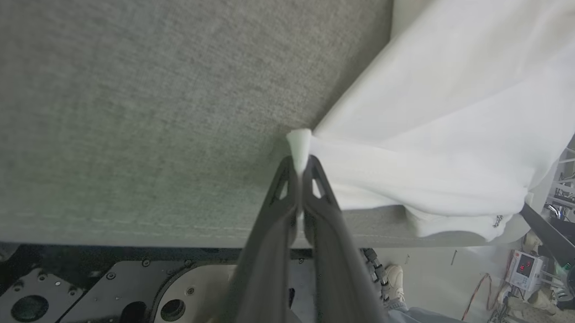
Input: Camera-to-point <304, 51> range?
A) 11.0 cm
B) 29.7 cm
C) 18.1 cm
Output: A) 11.0 cm
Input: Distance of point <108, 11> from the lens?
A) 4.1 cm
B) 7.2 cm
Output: B) 7.2 cm
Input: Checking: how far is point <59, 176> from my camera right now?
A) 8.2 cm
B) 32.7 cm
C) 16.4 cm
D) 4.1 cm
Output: A) 8.2 cm
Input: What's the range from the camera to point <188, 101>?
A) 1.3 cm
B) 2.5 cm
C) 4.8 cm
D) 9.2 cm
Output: D) 9.2 cm
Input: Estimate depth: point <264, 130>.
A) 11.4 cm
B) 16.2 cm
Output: A) 11.4 cm
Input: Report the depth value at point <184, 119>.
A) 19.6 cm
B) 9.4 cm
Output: B) 9.4 cm
